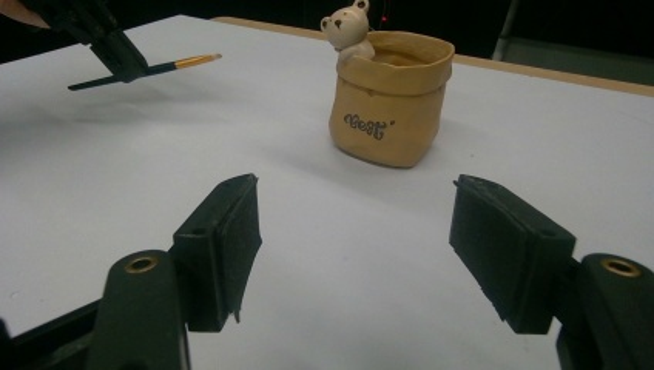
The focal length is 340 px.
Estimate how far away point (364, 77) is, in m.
0.213
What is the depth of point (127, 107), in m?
0.340
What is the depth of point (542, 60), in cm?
141.5
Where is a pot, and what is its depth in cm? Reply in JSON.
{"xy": [386, 108], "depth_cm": 21.8}
